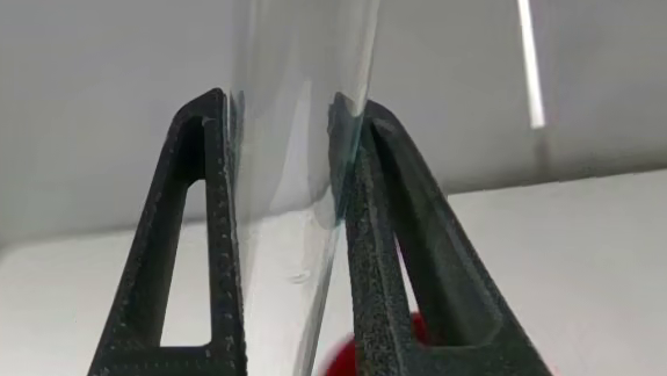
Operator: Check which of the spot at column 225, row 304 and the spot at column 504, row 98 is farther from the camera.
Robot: The spot at column 504, row 98.
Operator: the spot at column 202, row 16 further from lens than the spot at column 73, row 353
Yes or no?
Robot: No.
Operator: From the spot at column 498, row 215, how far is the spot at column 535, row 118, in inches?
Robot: 2.4 inches.
